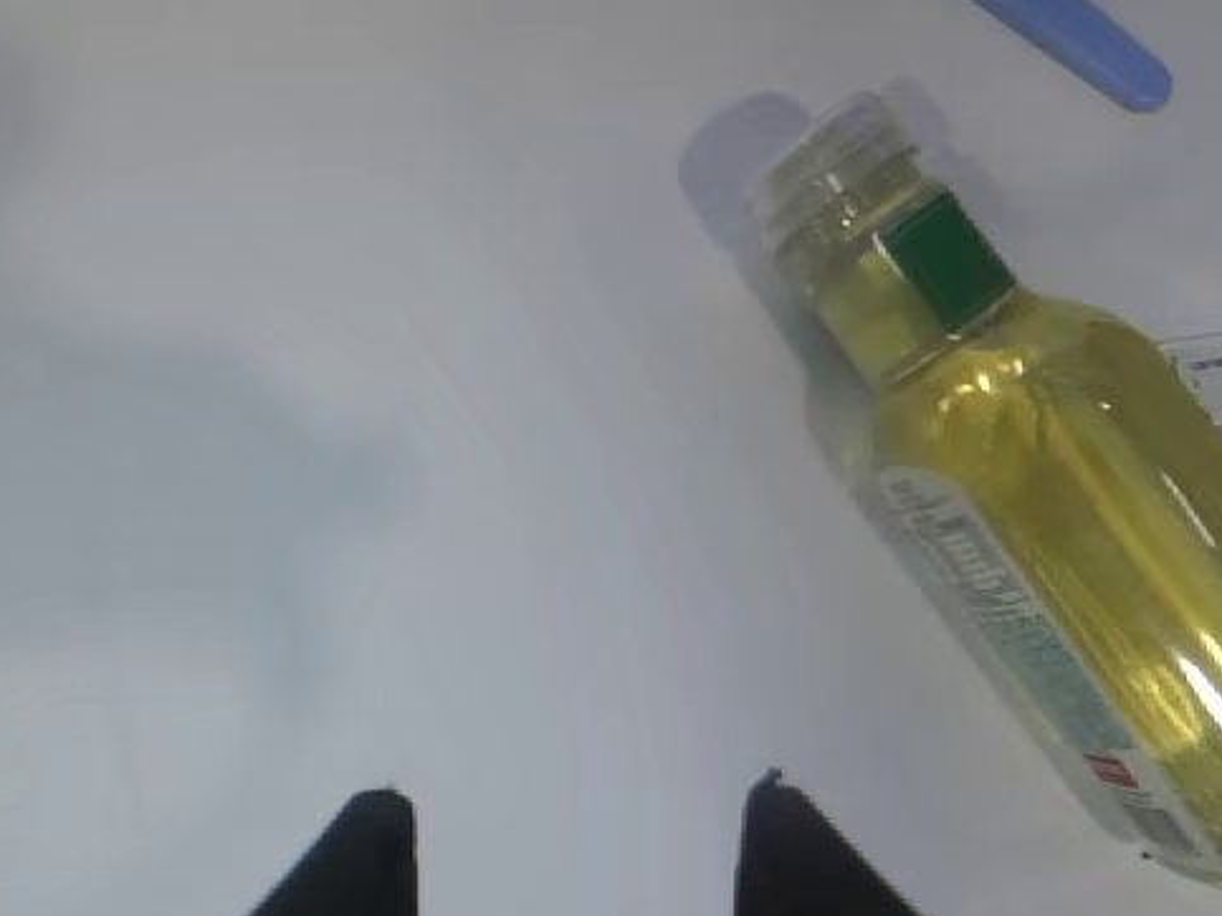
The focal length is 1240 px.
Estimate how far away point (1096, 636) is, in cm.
27.6
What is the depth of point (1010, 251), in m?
0.34
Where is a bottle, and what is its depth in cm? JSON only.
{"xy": [1063, 540], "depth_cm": 27.4}
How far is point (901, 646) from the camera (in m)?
0.33
